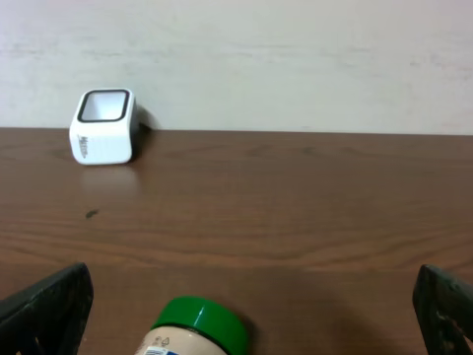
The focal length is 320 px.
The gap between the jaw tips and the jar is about 0.12 metres.
